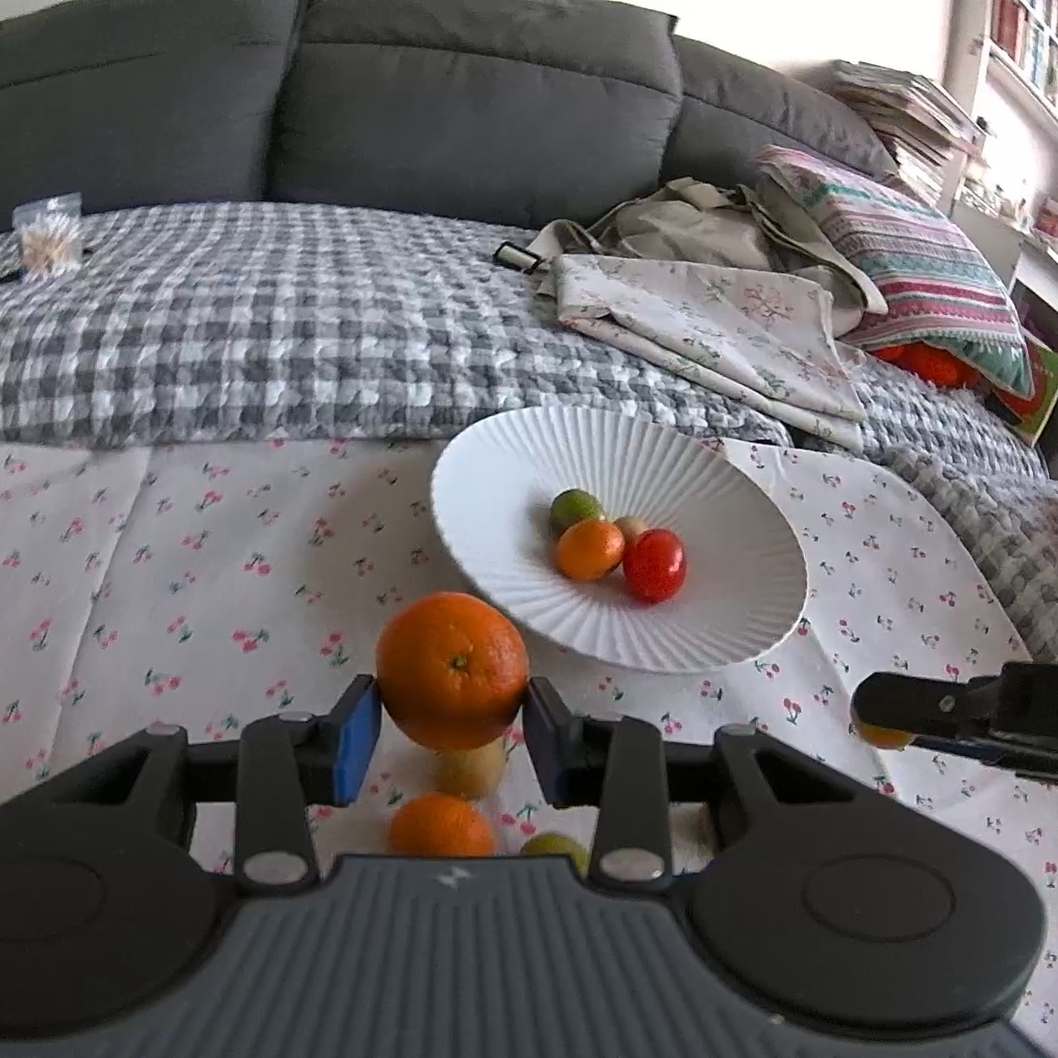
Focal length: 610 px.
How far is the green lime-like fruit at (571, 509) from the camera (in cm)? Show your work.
Actual size: about 3.0 cm
Edge pixels: (548, 521), (595, 498)
Size in the image = sqrt((595 - 548)^2 + (521 - 498)^2) = 52 px
Distance from the camera = focal length * actual size / size in the image = 610 * 3.0 / 52 = 35.2 cm
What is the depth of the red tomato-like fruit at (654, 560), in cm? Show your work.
Actual size: about 4.0 cm
Edge pixels: (654, 528), (654, 605)
Size in the image = 605 - 528 = 77 px
Distance from the camera = focal length * actual size / size in the image = 610 * 4.0 / 77 = 31.7 cm
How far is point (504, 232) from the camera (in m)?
0.741
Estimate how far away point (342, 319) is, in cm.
40.7
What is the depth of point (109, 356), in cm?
35.9
